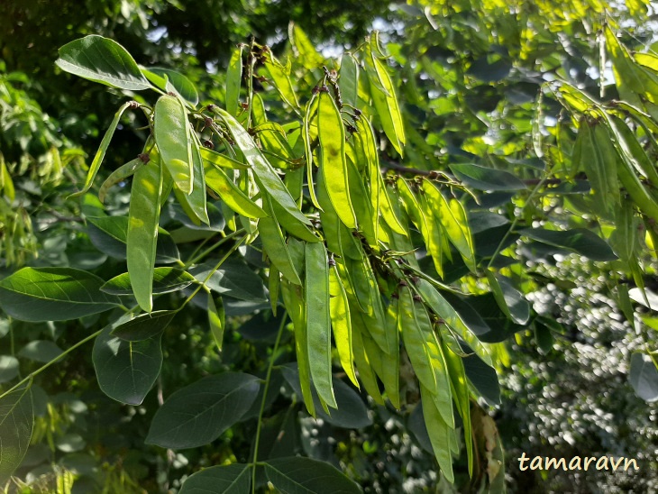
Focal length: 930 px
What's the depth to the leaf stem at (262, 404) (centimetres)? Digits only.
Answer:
35.1
